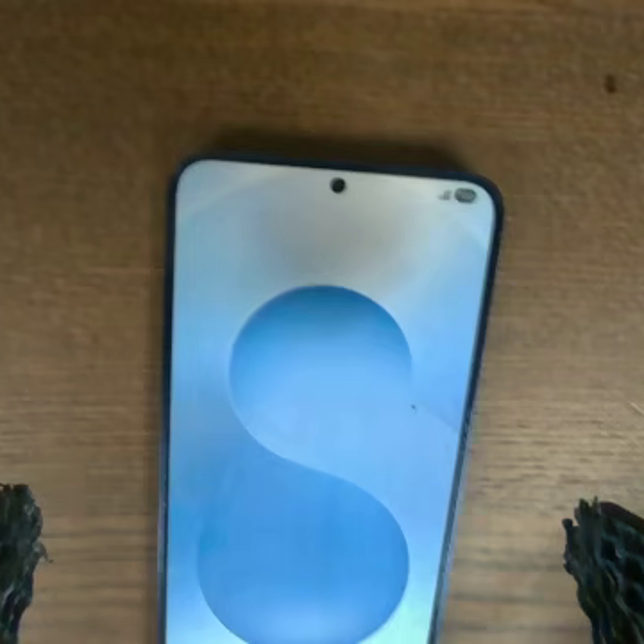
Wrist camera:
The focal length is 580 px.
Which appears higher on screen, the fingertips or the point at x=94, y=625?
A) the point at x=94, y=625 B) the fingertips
B) the fingertips
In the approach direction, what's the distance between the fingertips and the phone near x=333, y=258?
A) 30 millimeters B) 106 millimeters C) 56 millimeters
C) 56 millimeters
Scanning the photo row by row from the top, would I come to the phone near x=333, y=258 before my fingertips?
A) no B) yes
B) yes
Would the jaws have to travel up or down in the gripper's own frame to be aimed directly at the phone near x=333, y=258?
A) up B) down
A) up
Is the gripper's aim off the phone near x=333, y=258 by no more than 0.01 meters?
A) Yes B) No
B) No
